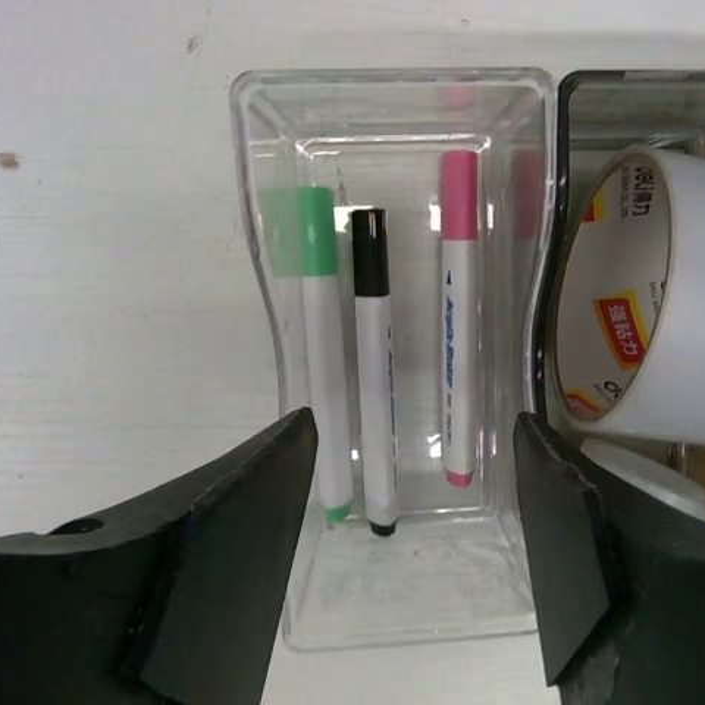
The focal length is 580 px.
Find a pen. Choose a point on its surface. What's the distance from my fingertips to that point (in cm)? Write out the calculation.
Where the fingertips would meet: pixel (413, 425), depth ≈ 14.9 cm
Pen: pixel (370, 250), depth ≈ 19.7 cm
Forward = object depth - fingertip depth = 19.7 - 14.9 = 4.8 cm
Right of the fingertips ≈ -1.7 cm
Down from the fingertips ≈ -5.5 cm
Distance = √(forward² + right² + down²) = √(4.8² + (-1.7)² + (-5.5)²) = 7.5 cm
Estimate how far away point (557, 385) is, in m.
0.203
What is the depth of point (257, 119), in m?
0.143
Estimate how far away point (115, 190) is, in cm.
19.6
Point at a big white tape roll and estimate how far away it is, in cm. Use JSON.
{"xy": [696, 287], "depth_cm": 13.7}
